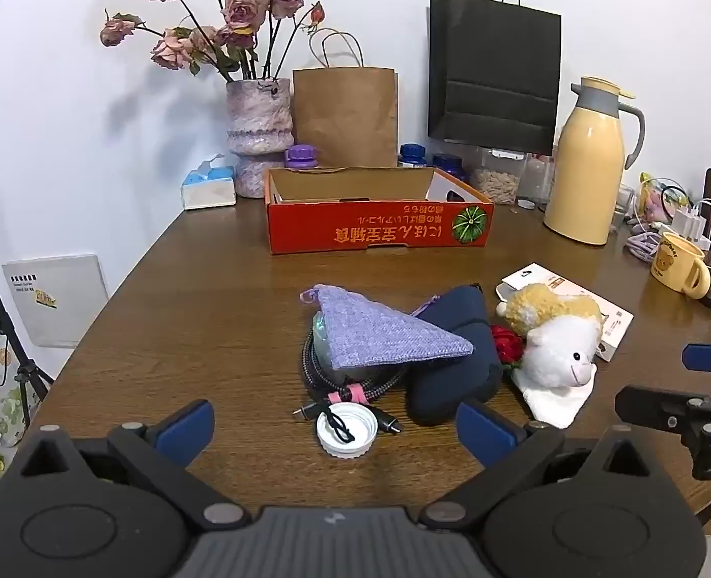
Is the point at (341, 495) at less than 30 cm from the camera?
yes
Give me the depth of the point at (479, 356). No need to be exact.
25 cm
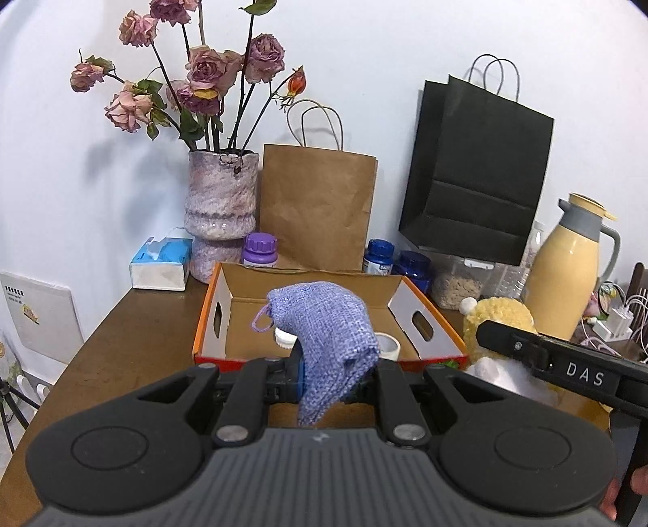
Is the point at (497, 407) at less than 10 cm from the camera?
yes
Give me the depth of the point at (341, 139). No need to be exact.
54 cm
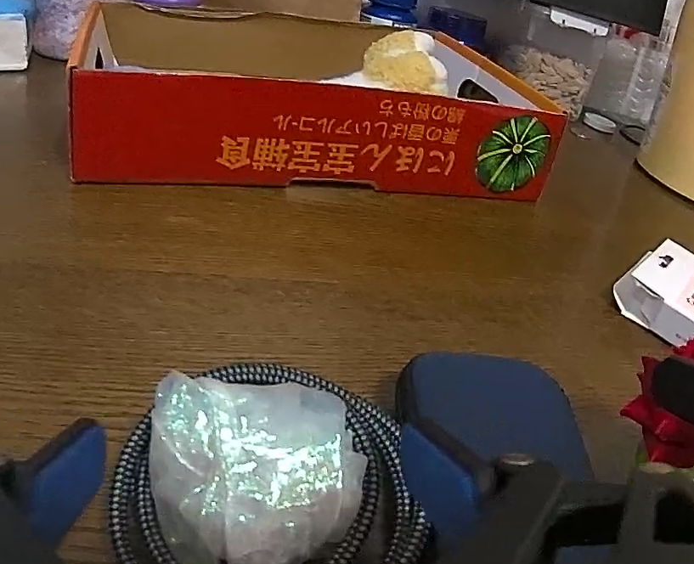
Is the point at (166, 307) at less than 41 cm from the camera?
yes
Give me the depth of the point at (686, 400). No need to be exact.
18 cm
